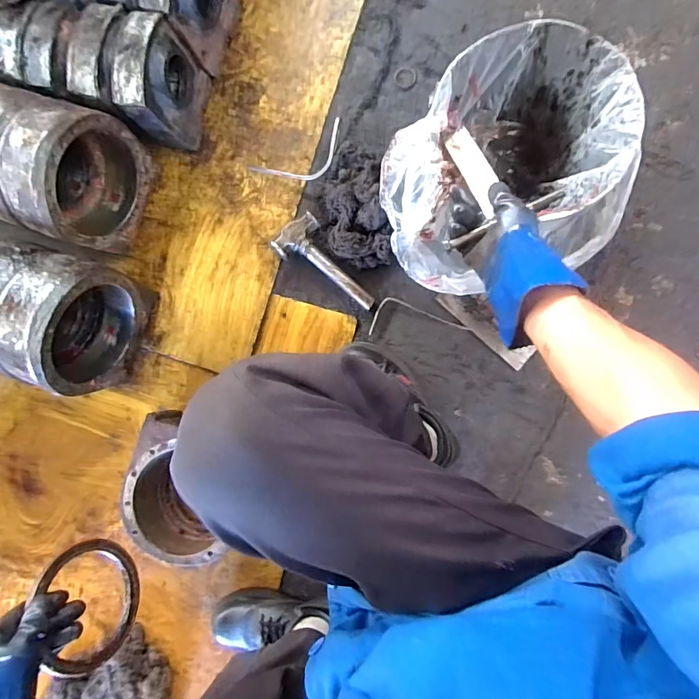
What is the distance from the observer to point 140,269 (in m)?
0.904

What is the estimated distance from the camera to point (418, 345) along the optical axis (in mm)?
810

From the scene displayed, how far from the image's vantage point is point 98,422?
866mm

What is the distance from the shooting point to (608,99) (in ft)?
2.099

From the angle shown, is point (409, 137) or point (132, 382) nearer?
point (409, 137)

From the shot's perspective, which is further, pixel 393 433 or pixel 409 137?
pixel 409 137

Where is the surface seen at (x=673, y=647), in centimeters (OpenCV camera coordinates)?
(16.5, 15.2, 22.5)

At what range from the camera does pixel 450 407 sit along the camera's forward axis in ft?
2.628

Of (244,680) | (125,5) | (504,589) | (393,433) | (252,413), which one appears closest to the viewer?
(252,413)

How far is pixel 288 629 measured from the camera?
0.705 metres

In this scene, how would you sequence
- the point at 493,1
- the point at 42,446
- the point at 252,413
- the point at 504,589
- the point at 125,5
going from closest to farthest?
1. the point at 252,413
2. the point at 504,589
3. the point at 125,5
4. the point at 493,1
5. the point at 42,446

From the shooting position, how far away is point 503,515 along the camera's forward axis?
0.399 meters

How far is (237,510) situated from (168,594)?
646 millimetres

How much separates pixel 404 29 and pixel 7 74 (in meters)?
0.710

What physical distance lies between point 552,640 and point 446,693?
0.077 metres

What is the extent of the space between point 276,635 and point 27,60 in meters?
1.040

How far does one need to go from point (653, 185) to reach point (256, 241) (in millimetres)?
726

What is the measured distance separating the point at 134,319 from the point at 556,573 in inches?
30.91

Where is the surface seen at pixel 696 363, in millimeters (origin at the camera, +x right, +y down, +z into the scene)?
(581, 23, 742)

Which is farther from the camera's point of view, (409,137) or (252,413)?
(409,137)

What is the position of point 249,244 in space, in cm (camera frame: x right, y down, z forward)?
(-19.7, -20.5, 86.8)

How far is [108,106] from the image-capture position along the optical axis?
0.750 meters

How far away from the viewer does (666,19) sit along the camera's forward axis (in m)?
0.792
